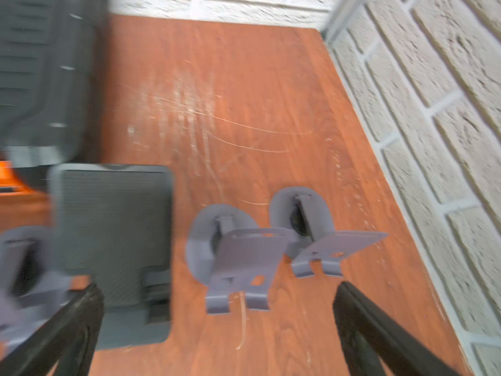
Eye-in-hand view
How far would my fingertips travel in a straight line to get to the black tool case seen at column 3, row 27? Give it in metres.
0.29
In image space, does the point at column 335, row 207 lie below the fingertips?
no
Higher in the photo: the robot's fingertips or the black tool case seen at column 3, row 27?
the black tool case seen at column 3, row 27
